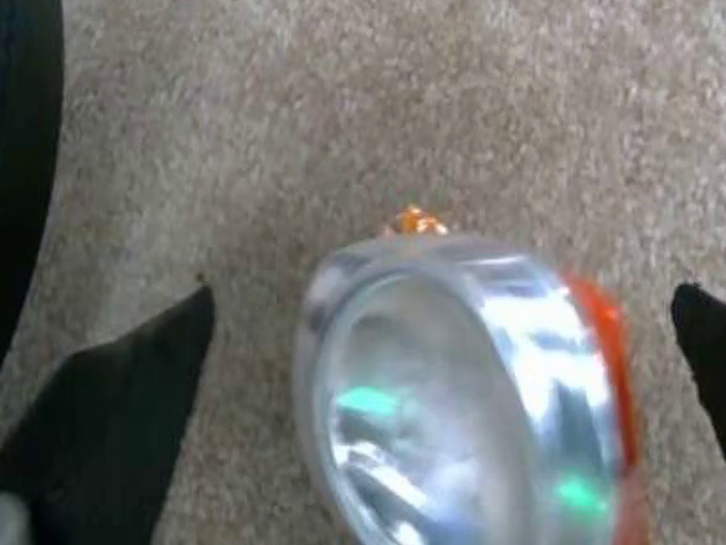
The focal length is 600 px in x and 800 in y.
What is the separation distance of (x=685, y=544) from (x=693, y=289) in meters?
0.048

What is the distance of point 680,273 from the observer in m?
0.151

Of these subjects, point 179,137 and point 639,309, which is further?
point 179,137

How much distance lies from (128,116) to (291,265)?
0.229ft

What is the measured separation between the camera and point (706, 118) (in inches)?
6.40

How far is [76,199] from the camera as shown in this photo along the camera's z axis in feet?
0.623

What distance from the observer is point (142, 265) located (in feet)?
0.591

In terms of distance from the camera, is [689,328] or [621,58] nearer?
[689,328]

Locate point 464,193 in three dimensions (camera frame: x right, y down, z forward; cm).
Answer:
(2.9, -1.7, 16.7)

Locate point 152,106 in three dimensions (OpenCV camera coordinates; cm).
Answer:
(-6.7, -4.0, 19.6)

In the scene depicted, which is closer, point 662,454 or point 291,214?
point 662,454

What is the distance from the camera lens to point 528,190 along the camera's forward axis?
165mm

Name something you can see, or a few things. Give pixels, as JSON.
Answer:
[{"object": "crushed silver can", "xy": [469, 428]}]

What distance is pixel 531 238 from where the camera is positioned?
6.32 inches

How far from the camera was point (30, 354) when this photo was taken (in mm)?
178

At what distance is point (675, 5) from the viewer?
0.575 feet

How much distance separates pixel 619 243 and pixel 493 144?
0.041 metres

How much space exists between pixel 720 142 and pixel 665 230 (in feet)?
0.085
